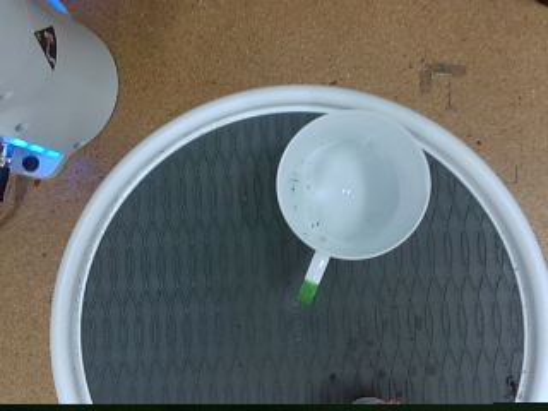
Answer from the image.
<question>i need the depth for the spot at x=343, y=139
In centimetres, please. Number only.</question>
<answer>31.5</answer>
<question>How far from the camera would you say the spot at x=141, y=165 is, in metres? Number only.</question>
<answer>0.333</answer>
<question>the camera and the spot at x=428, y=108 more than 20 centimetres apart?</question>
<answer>Yes.</answer>
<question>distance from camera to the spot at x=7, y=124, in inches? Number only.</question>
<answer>16.9</answer>
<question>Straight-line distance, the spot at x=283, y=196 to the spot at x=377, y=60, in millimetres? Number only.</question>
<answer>300</answer>
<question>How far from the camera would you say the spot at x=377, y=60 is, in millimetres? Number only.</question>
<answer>517</answer>
